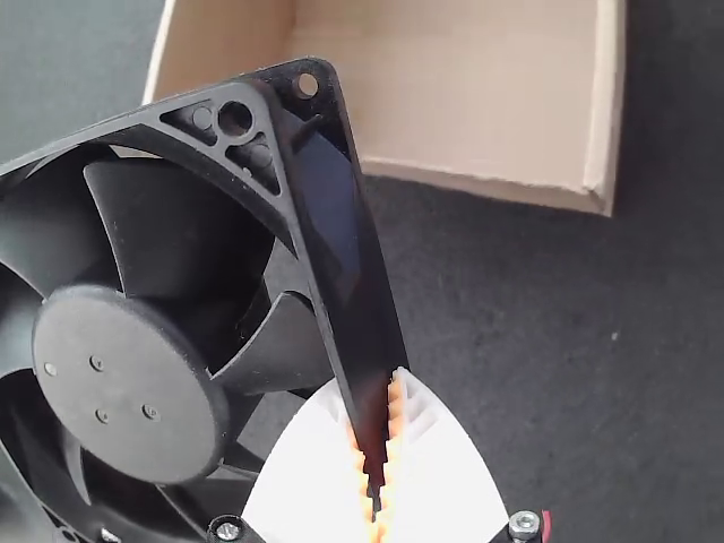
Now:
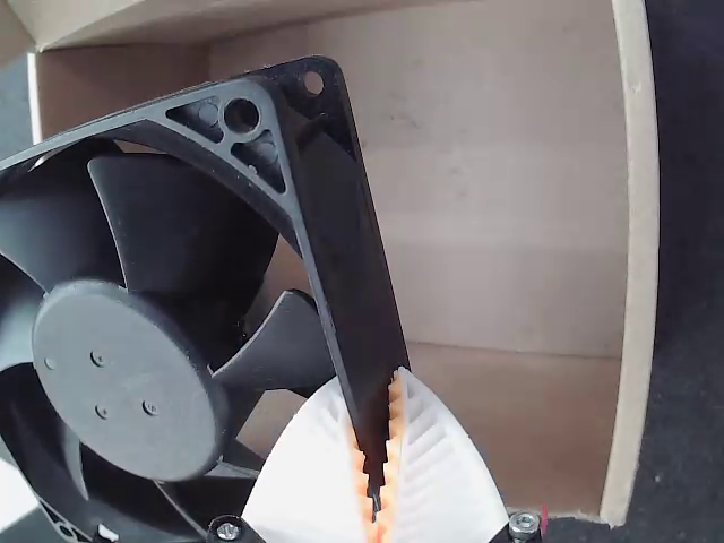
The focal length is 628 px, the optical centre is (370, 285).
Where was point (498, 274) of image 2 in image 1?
[495, 130]
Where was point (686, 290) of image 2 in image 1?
[643, 163]
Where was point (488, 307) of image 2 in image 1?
[482, 155]
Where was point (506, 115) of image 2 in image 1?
[522, 22]
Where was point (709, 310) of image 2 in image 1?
[662, 182]
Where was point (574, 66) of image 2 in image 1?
out of view
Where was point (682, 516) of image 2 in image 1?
[633, 388]
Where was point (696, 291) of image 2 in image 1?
[651, 165]
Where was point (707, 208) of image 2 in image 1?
[663, 105]
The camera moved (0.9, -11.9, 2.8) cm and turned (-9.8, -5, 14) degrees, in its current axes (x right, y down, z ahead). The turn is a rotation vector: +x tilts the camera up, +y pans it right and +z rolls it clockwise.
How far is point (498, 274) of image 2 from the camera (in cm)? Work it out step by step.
Match in image 1: (495, 130)
Lens distortion: too large to triangulate
Depth by eye ≈ 20.9 cm
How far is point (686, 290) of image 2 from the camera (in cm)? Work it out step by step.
Match in image 1: (643, 163)
Lens distortion: too large to triangulate
Depth by eye ≈ 18.1 cm
